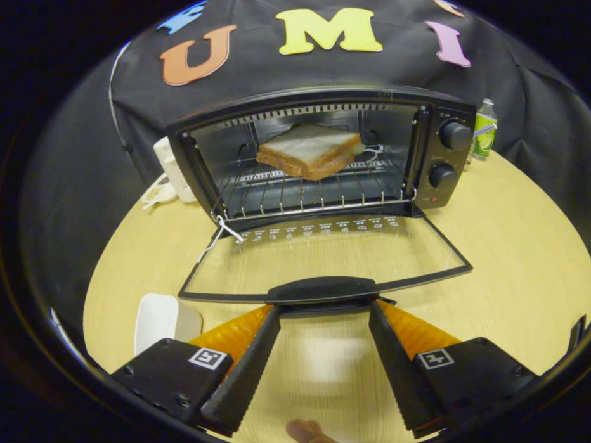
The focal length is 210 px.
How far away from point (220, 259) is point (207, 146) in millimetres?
156

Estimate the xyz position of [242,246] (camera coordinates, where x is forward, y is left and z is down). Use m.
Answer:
(0.259, 0.068, 0.035)

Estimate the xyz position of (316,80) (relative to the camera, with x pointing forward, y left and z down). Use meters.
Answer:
(0.513, -0.043, -0.516)

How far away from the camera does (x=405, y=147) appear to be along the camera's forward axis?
0.186m

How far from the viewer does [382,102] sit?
0.138m

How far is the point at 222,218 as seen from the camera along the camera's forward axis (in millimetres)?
258

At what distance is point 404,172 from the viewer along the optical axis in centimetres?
20.1

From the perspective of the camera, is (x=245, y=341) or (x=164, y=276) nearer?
(x=245, y=341)

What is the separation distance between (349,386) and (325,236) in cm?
18.5

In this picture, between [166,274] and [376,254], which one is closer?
[376,254]

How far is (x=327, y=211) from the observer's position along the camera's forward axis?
0.847 ft

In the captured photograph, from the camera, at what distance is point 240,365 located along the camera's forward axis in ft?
0.223

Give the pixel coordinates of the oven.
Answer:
(322,154)

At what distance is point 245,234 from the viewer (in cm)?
27.6

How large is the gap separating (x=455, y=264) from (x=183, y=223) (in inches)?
15.95

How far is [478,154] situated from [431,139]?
357 millimetres

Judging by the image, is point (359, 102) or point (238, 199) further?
point (238, 199)

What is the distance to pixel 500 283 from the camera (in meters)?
0.127
